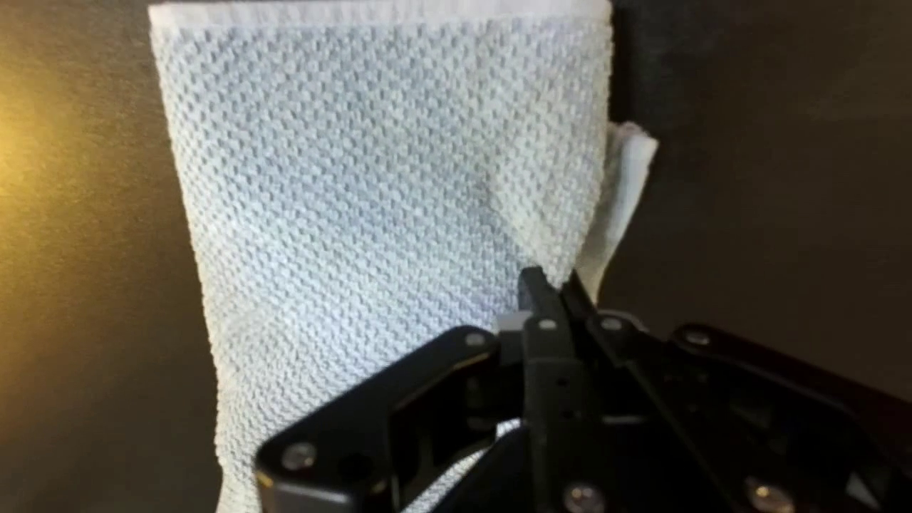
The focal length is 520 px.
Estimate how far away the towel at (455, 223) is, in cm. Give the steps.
Real size ≈ 15.0 cm
Opposite edges: (196, 260), (638, 197)
Size in pixels = √((638 − 196)² + (260 − 197)²) = 446 px
Depth = focal length × real size ÷ size in pixels = 520 × 15.0 ÷ 446 = 17.5 cm
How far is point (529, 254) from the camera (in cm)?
17.0
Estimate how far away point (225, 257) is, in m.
0.176
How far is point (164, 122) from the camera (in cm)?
20.6
